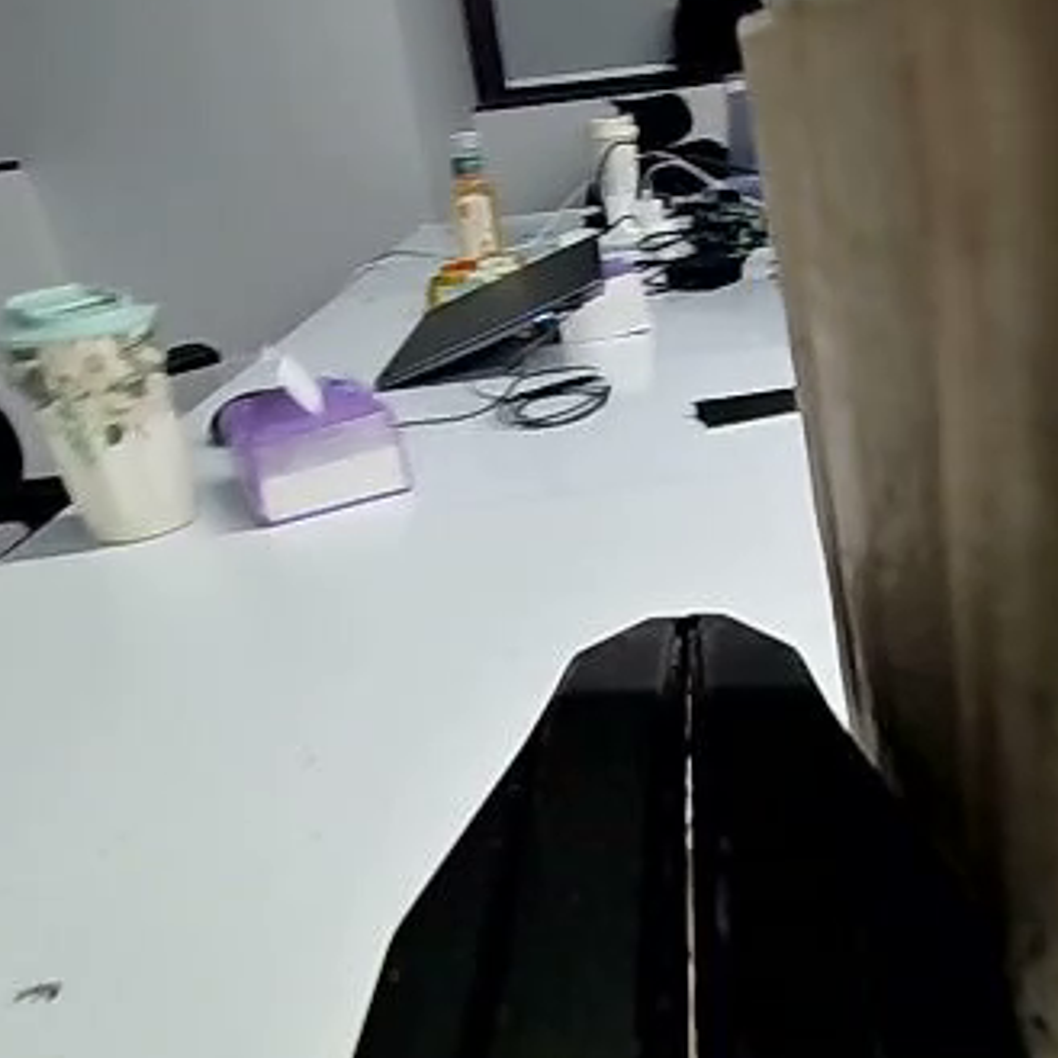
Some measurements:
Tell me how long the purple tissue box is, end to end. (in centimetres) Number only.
10.2
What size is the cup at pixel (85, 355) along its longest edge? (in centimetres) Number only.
15.6
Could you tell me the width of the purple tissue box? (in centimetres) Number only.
6.6
